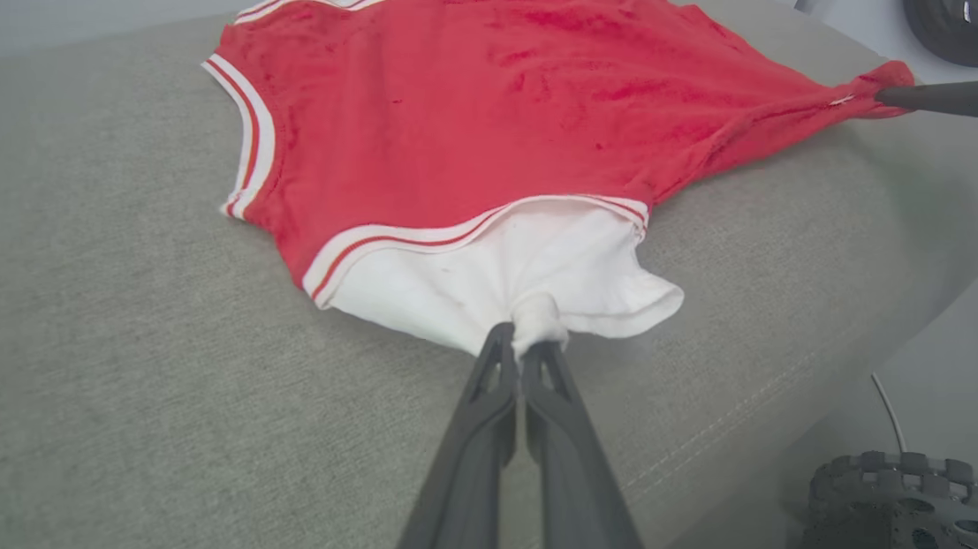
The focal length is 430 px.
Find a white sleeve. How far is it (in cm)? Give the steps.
Position in the image: (520, 273)
Opposite edges: (345, 312), (636, 259)
Apparent span = √((636 - 345)² + (312 - 259)²) = 296 px
True span ≈ 12.1 cm
Distance = focal length · true span / apparent span = 430 · 12.1 / 296 = 17.6 cm
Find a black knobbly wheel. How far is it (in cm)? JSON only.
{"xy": [928, 521], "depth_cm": 39.1}
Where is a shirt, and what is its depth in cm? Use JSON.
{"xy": [503, 107], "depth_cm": 28.8}
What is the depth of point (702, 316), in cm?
23.5
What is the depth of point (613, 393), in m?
0.205
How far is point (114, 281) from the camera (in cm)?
18.3
